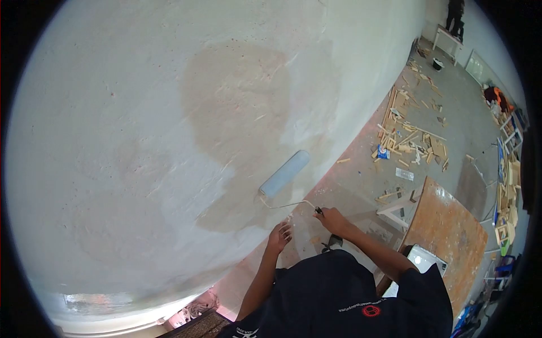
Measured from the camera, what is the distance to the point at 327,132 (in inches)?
32.11

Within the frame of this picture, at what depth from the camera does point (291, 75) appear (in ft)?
1.201

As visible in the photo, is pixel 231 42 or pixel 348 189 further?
pixel 348 189

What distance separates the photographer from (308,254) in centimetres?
131.0

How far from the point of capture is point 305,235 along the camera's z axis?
137.9cm

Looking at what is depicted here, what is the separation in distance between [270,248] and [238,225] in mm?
229

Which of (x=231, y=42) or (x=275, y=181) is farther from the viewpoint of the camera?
(x=275, y=181)

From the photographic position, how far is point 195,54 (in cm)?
19.1

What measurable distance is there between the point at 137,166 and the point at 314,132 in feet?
2.066

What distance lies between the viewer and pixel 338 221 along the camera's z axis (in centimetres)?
45.7

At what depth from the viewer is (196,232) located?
1.647 ft

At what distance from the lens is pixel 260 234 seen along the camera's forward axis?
1.115 metres

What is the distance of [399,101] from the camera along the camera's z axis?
1.592 meters

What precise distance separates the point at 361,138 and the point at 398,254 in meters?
1.440

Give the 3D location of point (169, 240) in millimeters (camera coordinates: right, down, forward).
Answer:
(-290, 204, 409)

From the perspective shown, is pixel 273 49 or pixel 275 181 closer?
pixel 273 49

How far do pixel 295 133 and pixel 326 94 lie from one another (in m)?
0.185

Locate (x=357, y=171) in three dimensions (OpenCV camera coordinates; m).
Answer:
(0.814, 0.009, 1.475)

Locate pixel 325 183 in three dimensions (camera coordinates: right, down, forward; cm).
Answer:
(49.3, 12.1, 148.4)

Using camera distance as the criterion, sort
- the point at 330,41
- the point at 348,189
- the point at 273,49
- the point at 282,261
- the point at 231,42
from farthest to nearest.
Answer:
the point at 348,189, the point at 282,261, the point at 330,41, the point at 273,49, the point at 231,42

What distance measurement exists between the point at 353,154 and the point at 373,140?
30.2 cm

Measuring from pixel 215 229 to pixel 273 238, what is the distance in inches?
8.57

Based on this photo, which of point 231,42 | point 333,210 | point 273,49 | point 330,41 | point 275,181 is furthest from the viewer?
point 275,181
